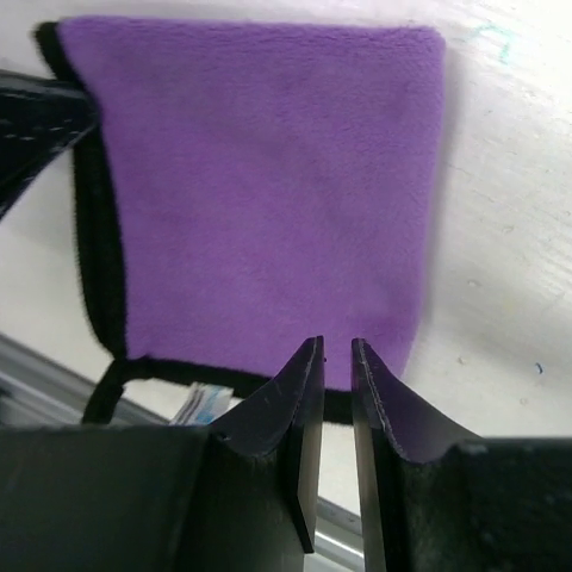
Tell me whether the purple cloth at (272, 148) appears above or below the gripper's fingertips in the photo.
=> above
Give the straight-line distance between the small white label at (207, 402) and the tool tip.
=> 106 millimeters
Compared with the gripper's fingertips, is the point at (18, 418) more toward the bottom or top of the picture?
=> bottom
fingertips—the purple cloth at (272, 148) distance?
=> 77 millimeters
